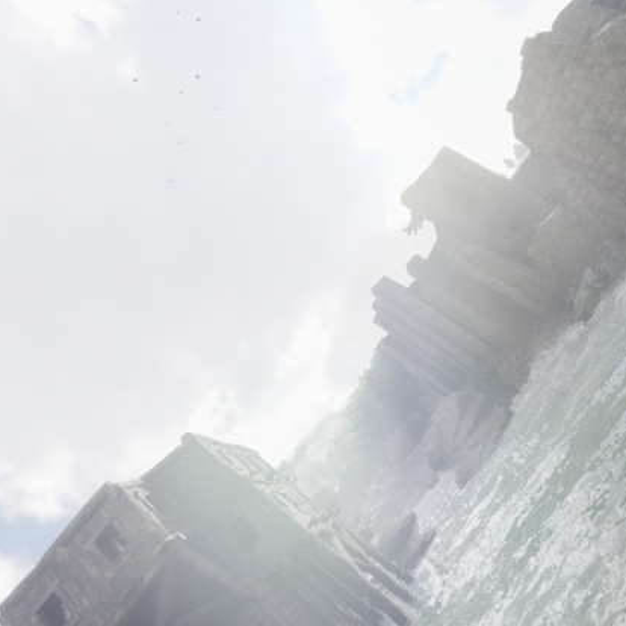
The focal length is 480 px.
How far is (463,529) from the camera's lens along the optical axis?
2058 cm

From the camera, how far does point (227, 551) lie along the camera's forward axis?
16981 millimetres

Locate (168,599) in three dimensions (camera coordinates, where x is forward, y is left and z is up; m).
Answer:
(15.16, 4.26, -8.50)

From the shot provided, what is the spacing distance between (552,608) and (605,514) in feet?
6.55

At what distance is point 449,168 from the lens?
126 ft

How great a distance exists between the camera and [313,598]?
1944cm

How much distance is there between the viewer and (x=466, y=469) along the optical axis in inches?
1180

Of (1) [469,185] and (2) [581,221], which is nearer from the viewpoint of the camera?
(2) [581,221]

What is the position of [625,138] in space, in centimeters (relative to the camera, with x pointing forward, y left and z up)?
(1664, -1129, 633)

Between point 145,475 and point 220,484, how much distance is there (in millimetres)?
2937

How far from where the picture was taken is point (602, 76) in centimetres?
1544

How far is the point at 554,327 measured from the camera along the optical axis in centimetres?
2672

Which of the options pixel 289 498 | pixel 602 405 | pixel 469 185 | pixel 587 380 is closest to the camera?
pixel 602 405

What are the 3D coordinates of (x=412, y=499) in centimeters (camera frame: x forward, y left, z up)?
(4752, -971, -1792)

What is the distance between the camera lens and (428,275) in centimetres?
3516

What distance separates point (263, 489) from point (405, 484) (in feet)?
169

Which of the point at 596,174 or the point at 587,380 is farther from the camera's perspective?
the point at 596,174

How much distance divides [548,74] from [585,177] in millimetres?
4736

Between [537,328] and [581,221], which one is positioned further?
[537,328]

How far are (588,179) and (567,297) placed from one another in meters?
7.95

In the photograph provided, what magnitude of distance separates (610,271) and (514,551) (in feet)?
42.8

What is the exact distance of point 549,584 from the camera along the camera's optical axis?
31.5 ft

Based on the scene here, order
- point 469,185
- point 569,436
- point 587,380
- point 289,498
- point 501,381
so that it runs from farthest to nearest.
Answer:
1. point 469,185
2. point 501,381
3. point 289,498
4. point 587,380
5. point 569,436
